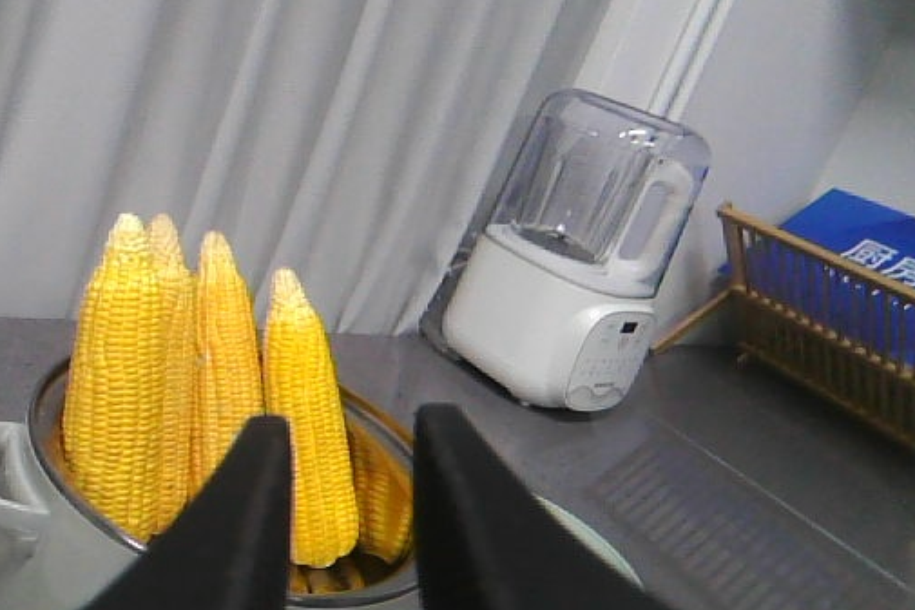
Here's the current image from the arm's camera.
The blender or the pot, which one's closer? The pot.
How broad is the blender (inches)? 8.5 in.
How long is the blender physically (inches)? 14.4 in.
